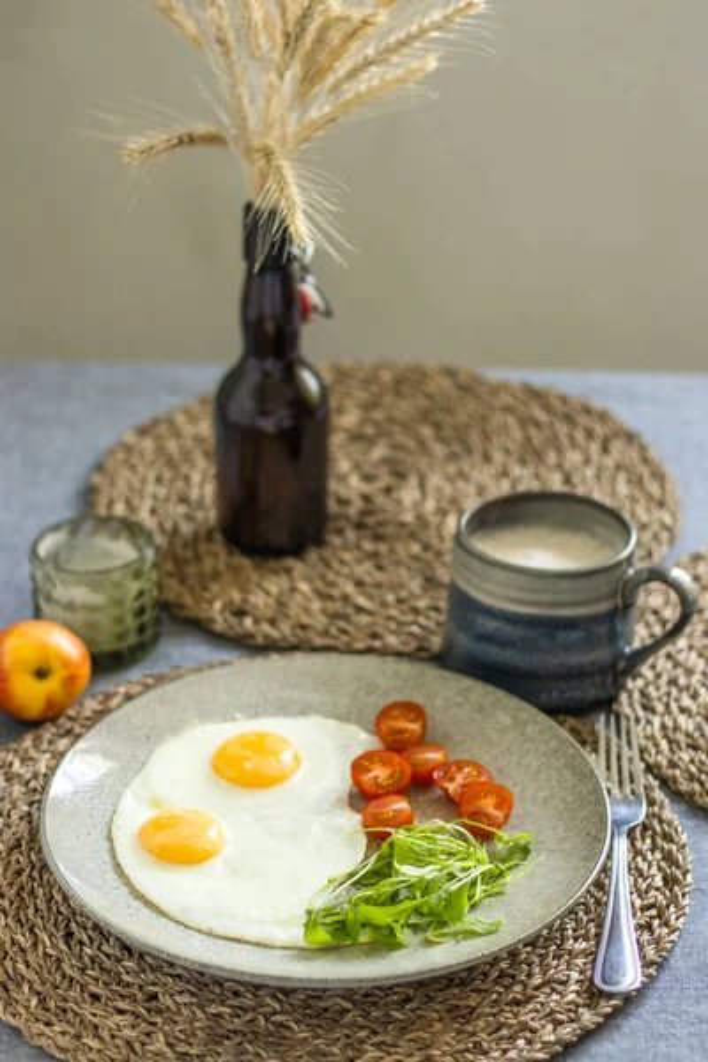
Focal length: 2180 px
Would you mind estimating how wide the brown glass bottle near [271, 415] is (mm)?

Something like 67 millimetres.

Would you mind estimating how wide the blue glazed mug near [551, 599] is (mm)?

Something like 110 millimetres.

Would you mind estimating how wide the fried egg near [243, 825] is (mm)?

Something like 135 millimetres.

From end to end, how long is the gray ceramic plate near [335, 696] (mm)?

Maybe 279 millimetres.

